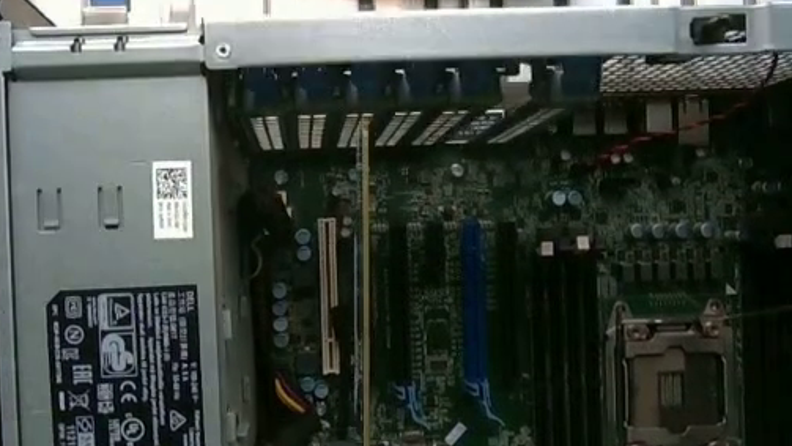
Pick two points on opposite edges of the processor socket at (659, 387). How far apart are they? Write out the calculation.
Physical size ≈ 7.8 cm
Edges: (606, 389), (737, 385)
Size in pixels = sqrt((737 - 606)^2 + (389 - 385)^2) = 131 px
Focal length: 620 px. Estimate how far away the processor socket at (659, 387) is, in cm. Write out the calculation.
Depth = focal length * physical size / size in pixels = 620 * 7.8 / 131 = 36.9 cm
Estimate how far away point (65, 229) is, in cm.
20.4
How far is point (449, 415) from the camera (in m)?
0.354
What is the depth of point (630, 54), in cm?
20.6
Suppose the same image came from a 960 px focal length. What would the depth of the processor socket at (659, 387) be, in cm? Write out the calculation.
Depth = focal length * physical size / size in pixels = 960 * 7.8 / 131 = 57.2 cm
